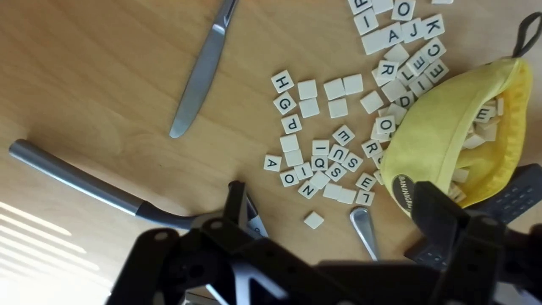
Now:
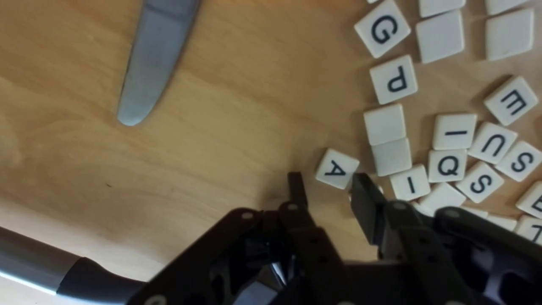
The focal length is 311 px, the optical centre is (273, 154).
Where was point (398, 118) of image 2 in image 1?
[294, 140]
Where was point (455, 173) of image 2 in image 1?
[323, 166]
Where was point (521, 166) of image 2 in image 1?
[353, 164]
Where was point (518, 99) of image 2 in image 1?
[345, 134]
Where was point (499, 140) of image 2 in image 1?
[340, 152]
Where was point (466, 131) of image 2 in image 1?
[325, 147]
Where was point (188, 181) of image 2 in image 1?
[199, 165]
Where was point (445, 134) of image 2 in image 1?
[316, 148]
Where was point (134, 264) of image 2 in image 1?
[169, 207]
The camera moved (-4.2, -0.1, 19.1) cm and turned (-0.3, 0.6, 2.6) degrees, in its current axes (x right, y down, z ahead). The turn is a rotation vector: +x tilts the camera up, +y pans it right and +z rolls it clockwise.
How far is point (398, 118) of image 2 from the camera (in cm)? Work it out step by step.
In image 1: (294, 140)
Lens distortion: small
With the camera's turn undone = (294, 140) rotated by (0.3, -0.6, -2.6) degrees = (290, 138)
Parallax in x = 290 − 398 = -108 px
Pixels from centre = 290 − 273 = 17 px
Depth = (focal length × move right − pixels from centre × move ahead) / parallax = (311 × (-4.2) − 17 × 19.1) / (-108) = (-1306.2 − 324.7) / (-108) = -1630.9 / (-108) = 15.1 cm
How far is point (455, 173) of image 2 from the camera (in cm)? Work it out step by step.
In image 1: (323, 166)
Lens distortion: small
With the camera's turn undone = (323, 166) rotated by (0.3, -0.6, -2.6) degrees = (320, 162)
Parallax in x = 320 − 455 = -135 px
Pixels from centre = 320 − 273 = 47 px
Depth = (focal length × move right − pixels from centre × move ahead) / parallax = (311 × (-4.2) − 47 × 19.1) / (-135) = (-1306.2 − 897.7) / (-135) = -2203.9 / (-135) = 16.3 cm
